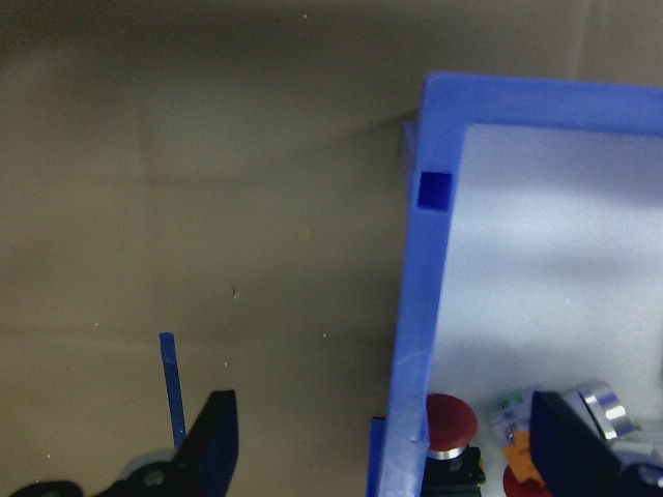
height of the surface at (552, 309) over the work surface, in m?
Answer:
0.021
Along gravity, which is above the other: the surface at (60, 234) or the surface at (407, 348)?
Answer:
surface at (407, 348)
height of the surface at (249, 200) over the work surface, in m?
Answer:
0.000
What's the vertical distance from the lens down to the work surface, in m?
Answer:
0.267
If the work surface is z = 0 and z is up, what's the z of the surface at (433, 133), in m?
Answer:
0.138
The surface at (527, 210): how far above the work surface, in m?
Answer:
0.019
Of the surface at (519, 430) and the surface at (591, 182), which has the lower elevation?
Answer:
surface at (591, 182)
